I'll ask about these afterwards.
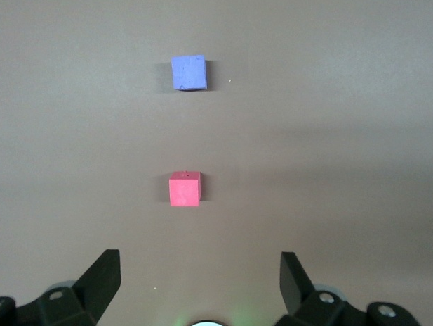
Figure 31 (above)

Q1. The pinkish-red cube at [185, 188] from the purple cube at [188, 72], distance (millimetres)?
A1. 228mm.

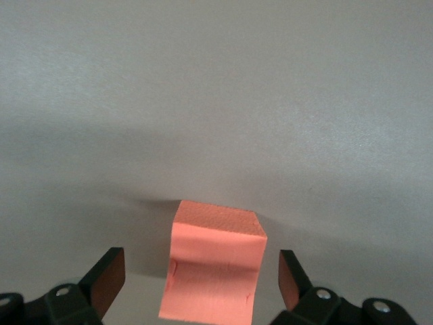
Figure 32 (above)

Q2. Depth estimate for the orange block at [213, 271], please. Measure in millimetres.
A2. 146mm.

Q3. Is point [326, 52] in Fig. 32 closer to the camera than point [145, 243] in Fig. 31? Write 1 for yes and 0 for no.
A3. 1

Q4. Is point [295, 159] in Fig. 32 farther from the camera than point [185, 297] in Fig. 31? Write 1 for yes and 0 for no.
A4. 0

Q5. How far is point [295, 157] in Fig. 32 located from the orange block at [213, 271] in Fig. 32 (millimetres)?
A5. 110mm.

